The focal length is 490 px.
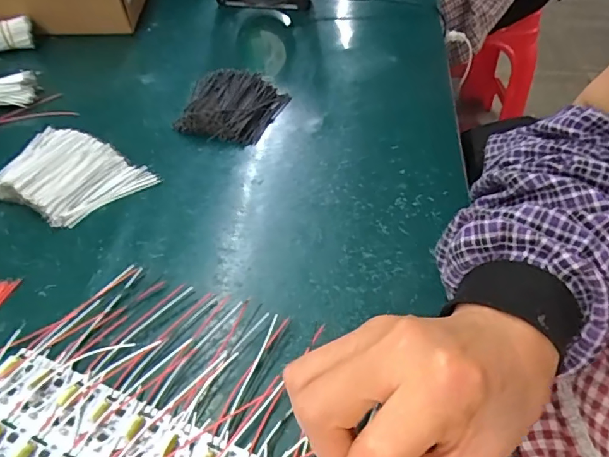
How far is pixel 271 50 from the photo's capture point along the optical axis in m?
0.683

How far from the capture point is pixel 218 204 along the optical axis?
15.29 inches

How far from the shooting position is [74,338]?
0.306 m

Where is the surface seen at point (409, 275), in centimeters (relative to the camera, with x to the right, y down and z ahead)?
(7.3, 3.3, 33.7)

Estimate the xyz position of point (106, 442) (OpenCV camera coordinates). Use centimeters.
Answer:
(-10.7, 11.6, 26.2)

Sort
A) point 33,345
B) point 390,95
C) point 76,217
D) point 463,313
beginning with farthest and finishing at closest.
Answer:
point 390,95 → point 76,217 → point 33,345 → point 463,313

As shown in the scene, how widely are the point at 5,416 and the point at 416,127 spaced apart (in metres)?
0.381

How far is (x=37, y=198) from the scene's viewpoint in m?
0.383

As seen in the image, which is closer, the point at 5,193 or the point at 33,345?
the point at 33,345

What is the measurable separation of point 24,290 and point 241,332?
16.0 cm

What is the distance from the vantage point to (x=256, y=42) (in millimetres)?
664

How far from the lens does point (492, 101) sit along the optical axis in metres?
1.696

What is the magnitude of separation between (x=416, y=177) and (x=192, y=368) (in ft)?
0.763

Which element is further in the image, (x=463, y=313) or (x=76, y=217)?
(x=76, y=217)

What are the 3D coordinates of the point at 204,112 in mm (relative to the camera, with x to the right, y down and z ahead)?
(-93, -107, 448)

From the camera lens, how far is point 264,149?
0.432 metres

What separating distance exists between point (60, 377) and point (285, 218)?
0.185 m

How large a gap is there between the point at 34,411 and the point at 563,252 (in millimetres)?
300

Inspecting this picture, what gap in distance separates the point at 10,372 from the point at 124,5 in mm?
483

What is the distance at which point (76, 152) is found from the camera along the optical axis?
423mm

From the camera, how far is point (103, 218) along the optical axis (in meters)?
0.384

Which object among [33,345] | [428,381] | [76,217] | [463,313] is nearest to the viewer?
[428,381]

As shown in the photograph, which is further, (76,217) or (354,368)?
(76,217)
